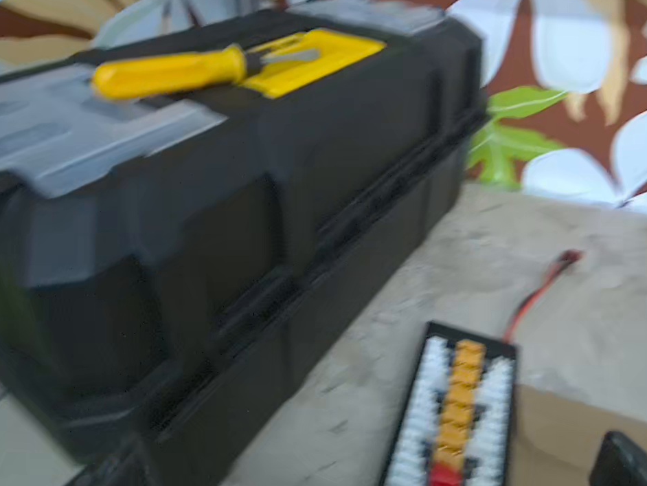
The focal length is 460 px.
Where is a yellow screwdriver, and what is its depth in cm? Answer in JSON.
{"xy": [170, 68], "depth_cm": 23.0}
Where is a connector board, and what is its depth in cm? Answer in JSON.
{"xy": [450, 436], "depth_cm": 26.5}
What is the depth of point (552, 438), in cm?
28.5
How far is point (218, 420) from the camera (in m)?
0.229
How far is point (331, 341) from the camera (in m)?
0.330
